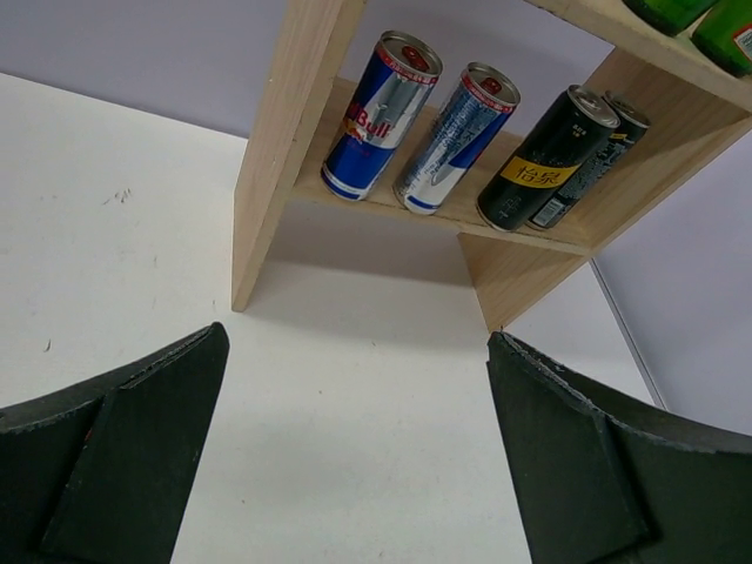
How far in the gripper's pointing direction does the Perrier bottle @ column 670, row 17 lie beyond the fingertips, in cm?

30.3 centimetres

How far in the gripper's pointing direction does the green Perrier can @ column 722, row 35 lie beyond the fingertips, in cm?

31.8 centimetres

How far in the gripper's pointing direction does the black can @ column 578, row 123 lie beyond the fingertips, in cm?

27.2 centimetres

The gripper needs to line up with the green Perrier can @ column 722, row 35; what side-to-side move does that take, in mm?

right 287 millimetres

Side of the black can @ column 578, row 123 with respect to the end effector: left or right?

right

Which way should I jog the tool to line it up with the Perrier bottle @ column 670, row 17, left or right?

right

